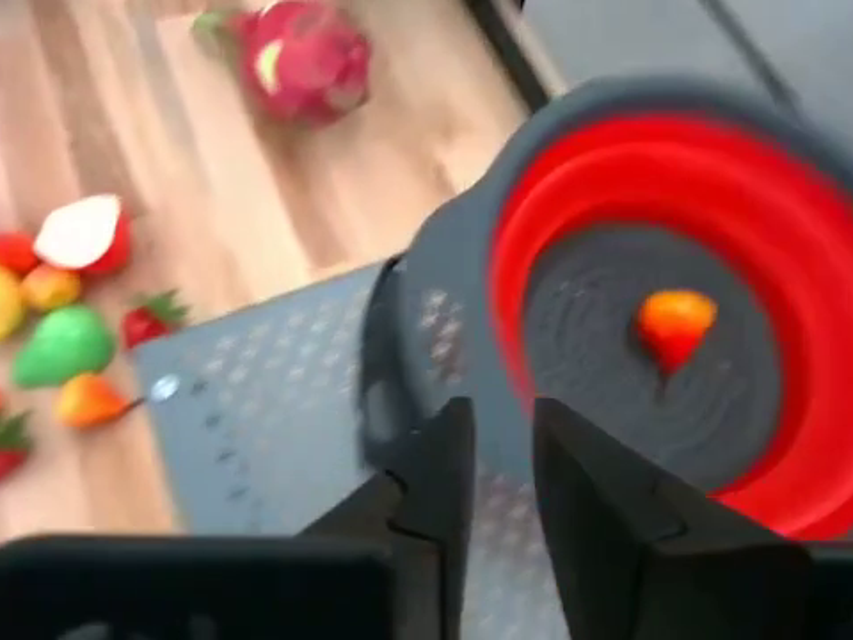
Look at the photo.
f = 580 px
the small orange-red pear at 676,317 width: 0.032 metres
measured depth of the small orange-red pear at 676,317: 0.270 metres
